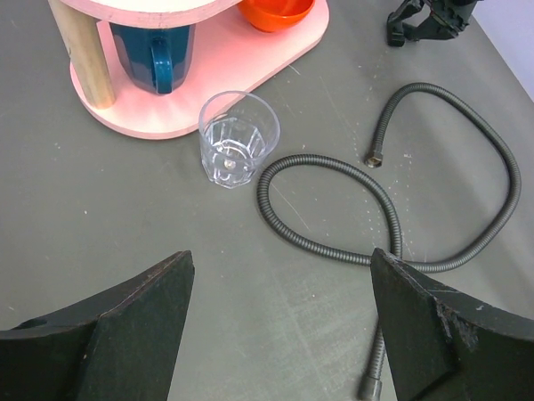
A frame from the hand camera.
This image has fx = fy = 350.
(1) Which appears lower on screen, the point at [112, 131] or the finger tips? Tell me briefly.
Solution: The finger tips are lower in the picture.
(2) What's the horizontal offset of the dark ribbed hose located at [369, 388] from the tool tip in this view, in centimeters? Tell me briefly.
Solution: Just about 10 centimetres right.
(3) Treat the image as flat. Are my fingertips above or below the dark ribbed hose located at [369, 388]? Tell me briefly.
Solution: In the image, the fingertips are above the dark ribbed hose located at [369, 388].
